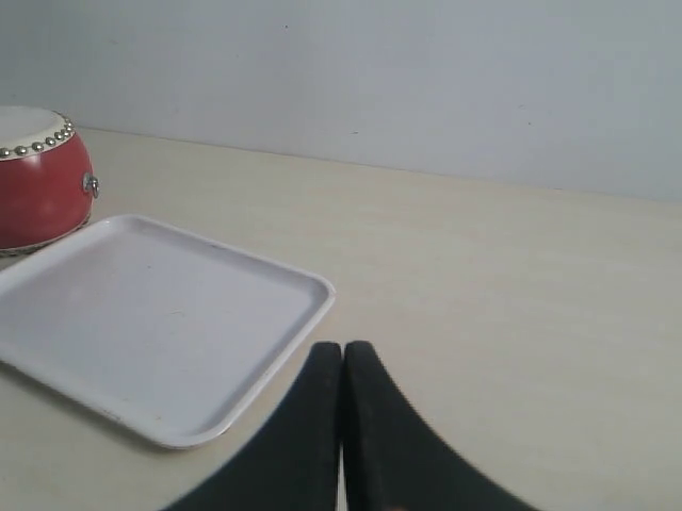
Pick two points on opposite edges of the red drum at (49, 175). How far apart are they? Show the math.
True size ≈ 12.4 cm
Endpoints: (49, 111), (49, 242)
Apparent size = 242 − 111 = 131 px
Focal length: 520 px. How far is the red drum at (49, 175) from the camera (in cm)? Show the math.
Depth = focal length × true size / apparent size = 520 × 12.4 / 131 = 49.2 cm
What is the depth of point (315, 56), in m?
0.644
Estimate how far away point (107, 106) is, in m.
0.750
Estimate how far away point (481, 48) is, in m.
0.591
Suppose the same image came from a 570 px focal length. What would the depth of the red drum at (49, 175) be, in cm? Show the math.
Depth = focal length × true size / apparent size = 570 × 12.4 / 131 = 54.0 cm
